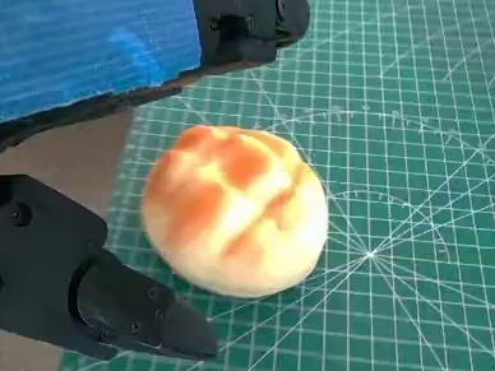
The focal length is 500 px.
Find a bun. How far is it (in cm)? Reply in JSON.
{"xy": [235, 208], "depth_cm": 18.0}
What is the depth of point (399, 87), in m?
0.286
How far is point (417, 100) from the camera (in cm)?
28.1
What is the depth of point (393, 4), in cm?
32.9
